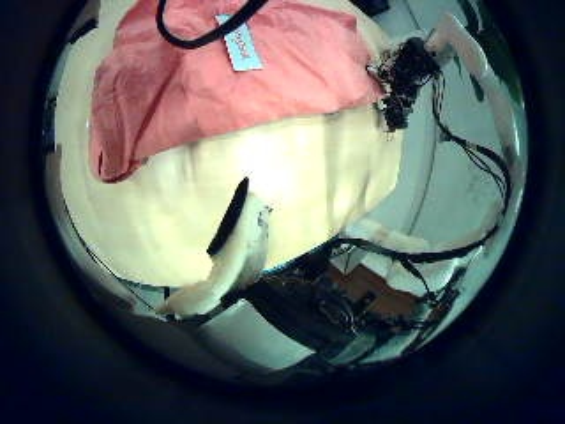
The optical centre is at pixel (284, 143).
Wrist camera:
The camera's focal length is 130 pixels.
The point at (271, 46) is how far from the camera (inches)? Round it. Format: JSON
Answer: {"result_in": 6}
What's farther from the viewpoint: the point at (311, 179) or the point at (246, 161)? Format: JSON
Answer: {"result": "point at (311, 179)"}
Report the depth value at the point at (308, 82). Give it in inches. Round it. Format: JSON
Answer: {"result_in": 8}
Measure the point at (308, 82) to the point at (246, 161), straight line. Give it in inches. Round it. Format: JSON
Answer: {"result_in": 6}
